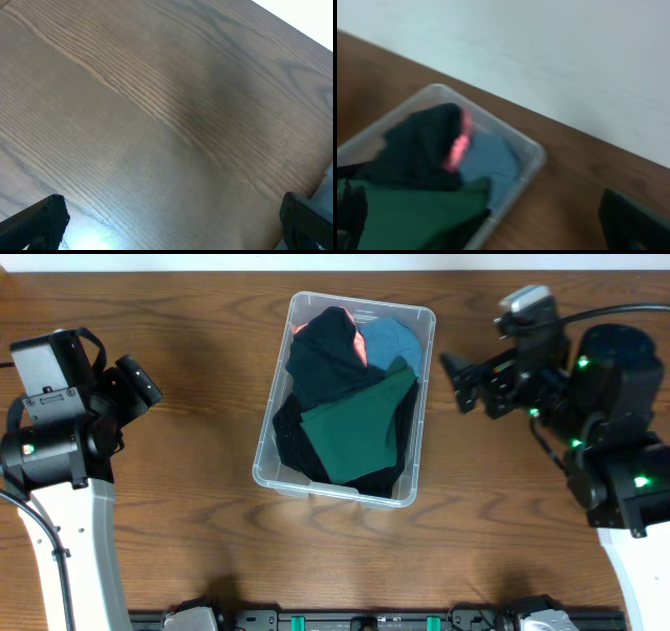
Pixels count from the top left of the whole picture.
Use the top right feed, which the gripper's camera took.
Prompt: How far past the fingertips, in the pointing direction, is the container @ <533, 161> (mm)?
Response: 263

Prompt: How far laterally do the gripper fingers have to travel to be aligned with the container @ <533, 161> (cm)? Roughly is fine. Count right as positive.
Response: 8

